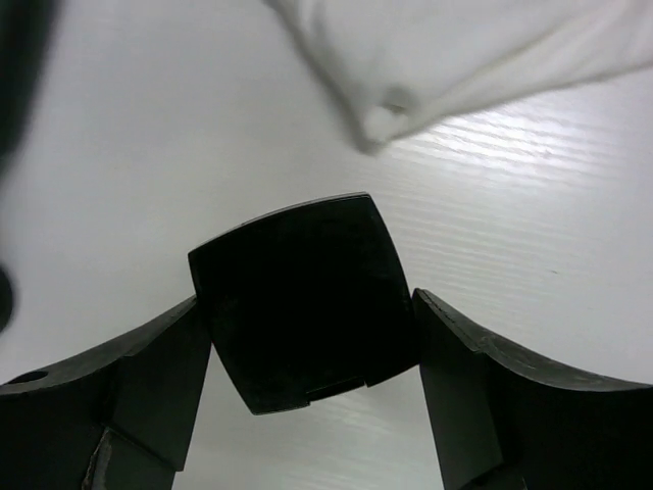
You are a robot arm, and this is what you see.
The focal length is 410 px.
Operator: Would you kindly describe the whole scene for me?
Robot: Two dark gripper fingers reach in from the lower corners, with a glossy black, square-shaped item between them above a pale, shiny surface. A piece of white, cloth-like material lies at the upper right, and parts of dark objects show along the left edge.
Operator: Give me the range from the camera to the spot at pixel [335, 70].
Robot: 19.8 centimetres
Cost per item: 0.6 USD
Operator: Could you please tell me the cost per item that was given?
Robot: 0.6 USD per item
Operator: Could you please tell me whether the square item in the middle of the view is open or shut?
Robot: It appears to be shut.
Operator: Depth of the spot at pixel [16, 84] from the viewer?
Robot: 19.7 centimetres
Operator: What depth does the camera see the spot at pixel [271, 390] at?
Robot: 13.3 centimetres
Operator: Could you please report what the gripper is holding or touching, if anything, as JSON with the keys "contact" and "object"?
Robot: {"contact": true, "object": "glossy black square case-like item"}
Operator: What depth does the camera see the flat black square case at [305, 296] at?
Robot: 12.8 centimetres
